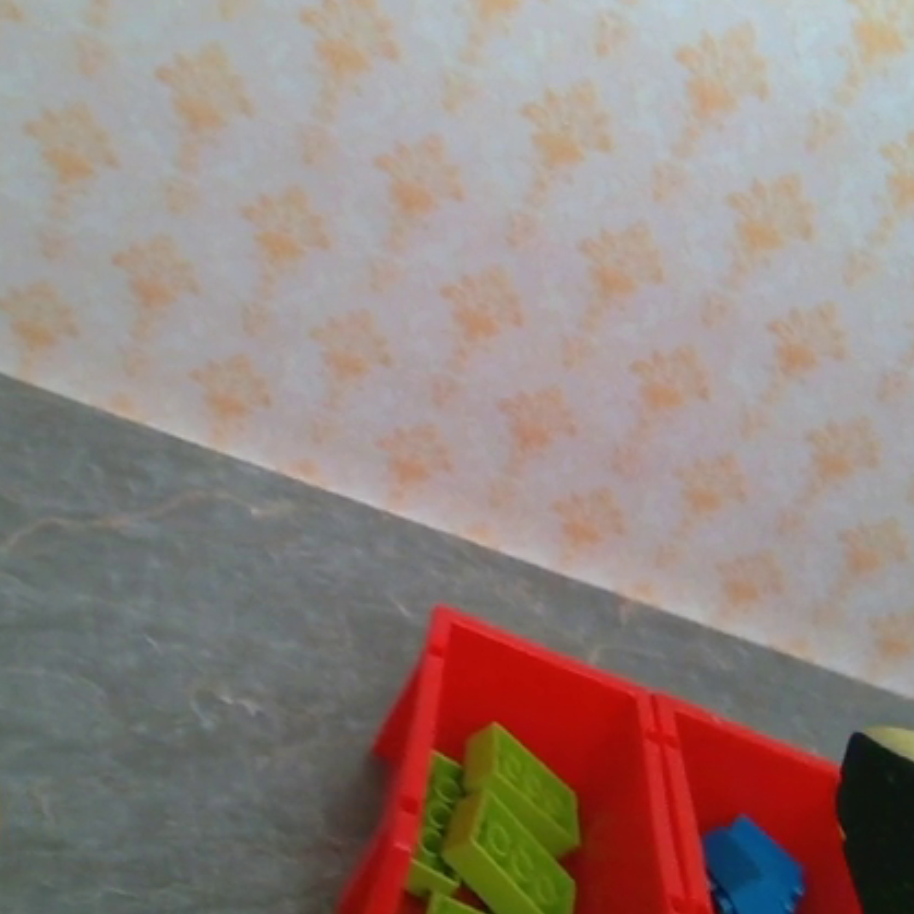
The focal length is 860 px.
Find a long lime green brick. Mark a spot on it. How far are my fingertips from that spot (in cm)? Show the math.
Where the fingertips would meet: at (409, 779), depth ≈ 9.4 cm
Long lime green brick: at (504, 770), depth ≈ 40.1 cm
Ahead = object depth - fingertip depth = 40.1 - 9.4 = 30.7 cm
Right of the fingertips ≈ 4.8 cm
Down from the fingertips ≈ 11.0 cm
Distance = √(ahead² + right² + down²) = √(30.7² + 4.8² + 11.0²) = 33.0 cm
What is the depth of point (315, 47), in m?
0.512
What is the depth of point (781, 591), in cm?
68.1
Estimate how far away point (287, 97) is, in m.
0.526
